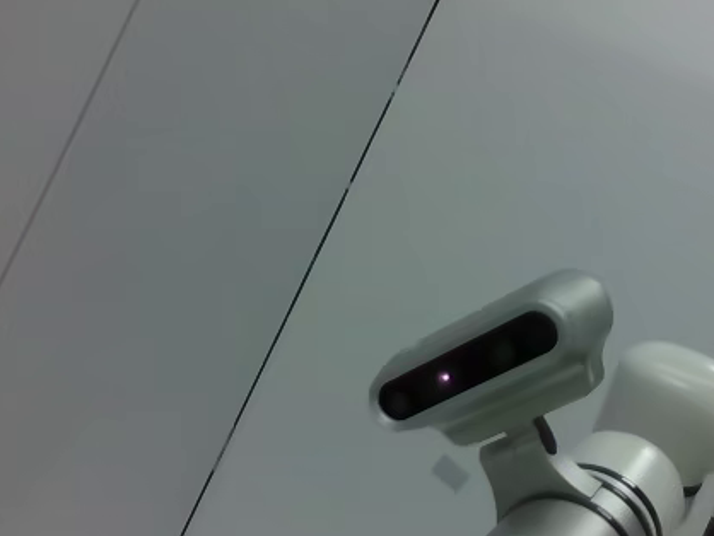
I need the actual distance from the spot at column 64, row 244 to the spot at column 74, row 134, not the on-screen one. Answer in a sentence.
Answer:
That's roughly 2.7 inches.
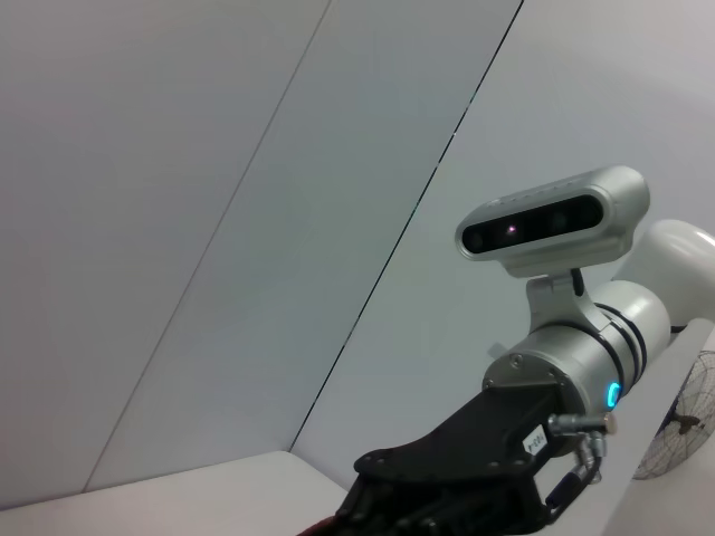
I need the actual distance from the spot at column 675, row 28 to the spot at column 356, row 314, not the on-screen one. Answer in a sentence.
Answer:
That's roughly 21.3 inches.
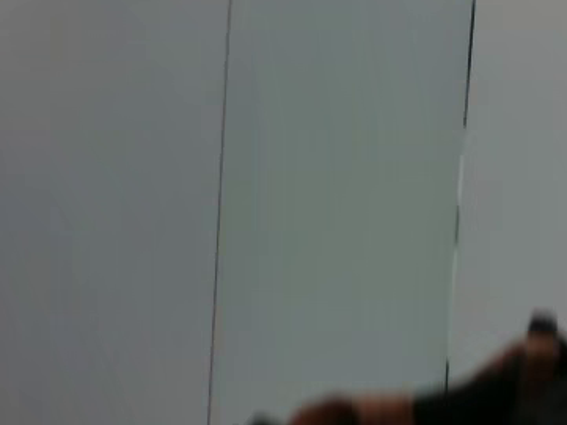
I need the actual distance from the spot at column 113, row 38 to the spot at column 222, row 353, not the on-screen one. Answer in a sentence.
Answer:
That's roughly 9.4 inches.
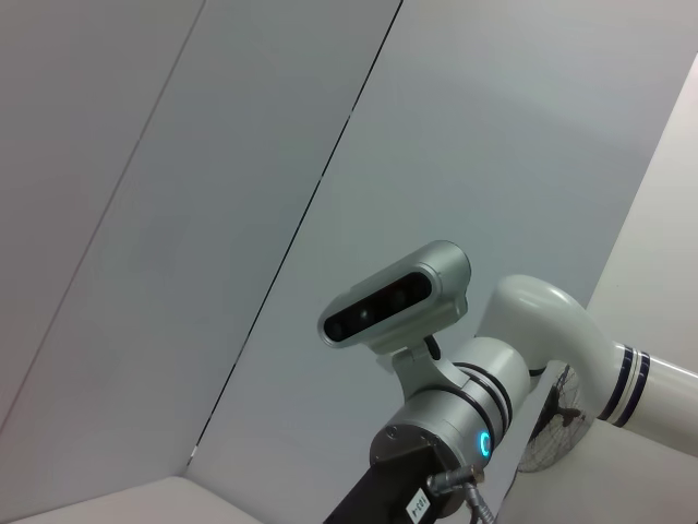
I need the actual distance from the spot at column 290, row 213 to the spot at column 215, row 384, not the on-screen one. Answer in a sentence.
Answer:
That's roughly 10.1 inches.
